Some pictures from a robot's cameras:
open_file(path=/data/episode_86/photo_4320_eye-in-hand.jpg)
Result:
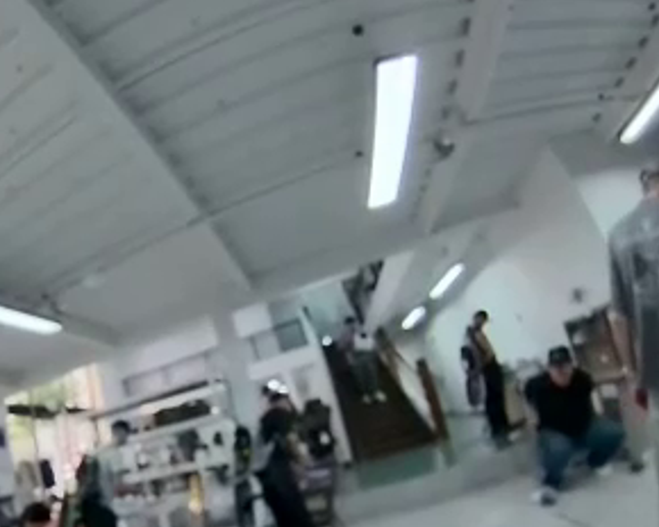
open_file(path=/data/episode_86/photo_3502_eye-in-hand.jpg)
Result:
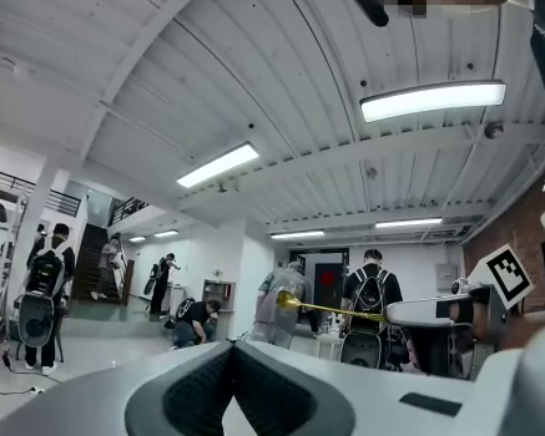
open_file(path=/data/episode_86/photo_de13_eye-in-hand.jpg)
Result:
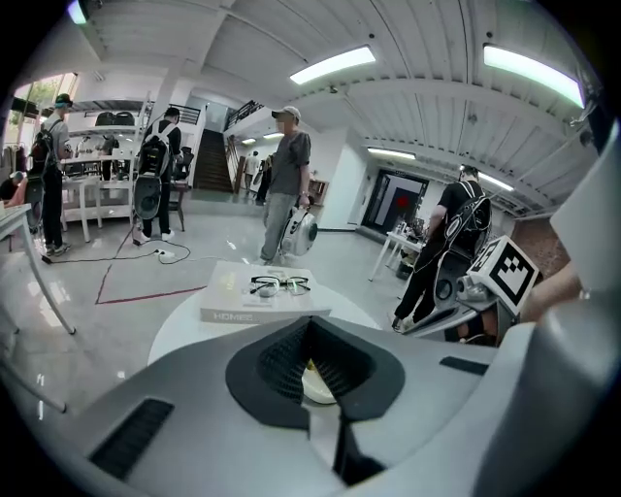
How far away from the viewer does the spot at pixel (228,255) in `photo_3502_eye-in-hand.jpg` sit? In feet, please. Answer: ~13.3 feet
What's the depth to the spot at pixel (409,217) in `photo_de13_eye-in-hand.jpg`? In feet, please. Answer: ~15.5 feet
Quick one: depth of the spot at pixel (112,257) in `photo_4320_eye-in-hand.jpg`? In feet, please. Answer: ~8.4 feet
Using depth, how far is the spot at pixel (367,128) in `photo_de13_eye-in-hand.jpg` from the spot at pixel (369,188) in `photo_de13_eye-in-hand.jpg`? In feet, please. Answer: ~7.4 feet
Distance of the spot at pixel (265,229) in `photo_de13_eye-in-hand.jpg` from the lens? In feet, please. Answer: ~9.7 feet
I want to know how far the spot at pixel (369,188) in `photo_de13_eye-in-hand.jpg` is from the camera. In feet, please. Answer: ~15.7 feet
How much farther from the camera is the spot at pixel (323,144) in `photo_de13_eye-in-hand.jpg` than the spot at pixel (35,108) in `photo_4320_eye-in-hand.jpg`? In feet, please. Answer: 6.9 feet
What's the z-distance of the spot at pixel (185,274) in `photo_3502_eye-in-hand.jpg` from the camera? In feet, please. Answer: ~14.4 feet
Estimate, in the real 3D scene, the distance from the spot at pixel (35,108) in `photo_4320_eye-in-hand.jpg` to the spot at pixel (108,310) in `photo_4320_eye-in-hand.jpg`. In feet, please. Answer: ~8.4 feet
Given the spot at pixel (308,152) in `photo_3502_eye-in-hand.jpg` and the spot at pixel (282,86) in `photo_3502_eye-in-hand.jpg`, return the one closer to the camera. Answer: The spot at pixel (282,86) in `photo_3502_eye-in-hand.jpg`
